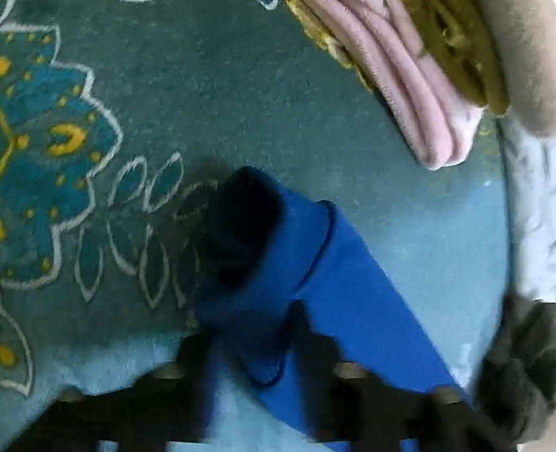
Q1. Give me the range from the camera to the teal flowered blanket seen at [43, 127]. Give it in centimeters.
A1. 8.1

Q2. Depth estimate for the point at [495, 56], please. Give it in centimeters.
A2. 17.0

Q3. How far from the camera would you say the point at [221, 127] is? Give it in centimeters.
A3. 12.5

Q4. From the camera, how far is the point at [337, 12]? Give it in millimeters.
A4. 167

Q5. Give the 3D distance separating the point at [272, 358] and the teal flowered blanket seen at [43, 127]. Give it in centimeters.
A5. 11.8

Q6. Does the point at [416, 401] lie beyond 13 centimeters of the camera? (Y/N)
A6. N.

